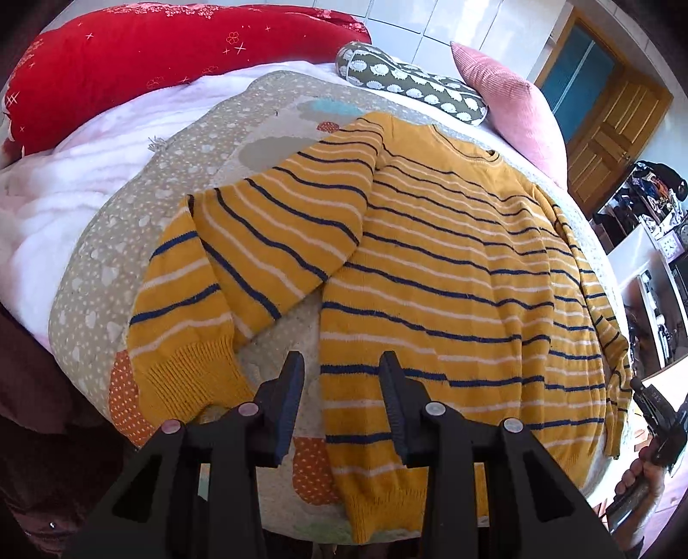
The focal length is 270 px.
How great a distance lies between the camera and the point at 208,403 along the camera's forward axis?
12.4 cm

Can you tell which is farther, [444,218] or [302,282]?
[444,218]

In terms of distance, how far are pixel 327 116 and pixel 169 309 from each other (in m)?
0.368

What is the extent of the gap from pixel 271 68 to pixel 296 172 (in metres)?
0.412

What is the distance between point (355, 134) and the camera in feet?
0.946

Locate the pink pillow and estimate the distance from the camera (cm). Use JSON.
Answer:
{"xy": [512, 103], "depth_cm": 39.1}

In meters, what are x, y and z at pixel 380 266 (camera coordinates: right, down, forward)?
(0.030, -0.018, 0.205)

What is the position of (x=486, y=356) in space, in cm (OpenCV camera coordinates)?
(11.2, 5.2, 18.0)

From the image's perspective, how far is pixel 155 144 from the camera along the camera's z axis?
0.748 feet

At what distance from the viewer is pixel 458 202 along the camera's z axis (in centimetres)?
28.8

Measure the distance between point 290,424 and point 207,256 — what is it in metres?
0.137

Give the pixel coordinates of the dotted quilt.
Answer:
[86, 310]

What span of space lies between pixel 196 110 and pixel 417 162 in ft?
1.131

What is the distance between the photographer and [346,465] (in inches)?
5.04

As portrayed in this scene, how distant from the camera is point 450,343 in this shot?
0.605ft

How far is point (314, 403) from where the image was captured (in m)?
0.150

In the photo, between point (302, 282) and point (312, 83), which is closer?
point (302, 282)

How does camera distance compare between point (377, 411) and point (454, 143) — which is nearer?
point (377, 411)

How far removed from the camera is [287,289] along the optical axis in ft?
0.556

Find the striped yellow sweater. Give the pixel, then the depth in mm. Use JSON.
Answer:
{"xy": [452, 275], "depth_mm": 223}
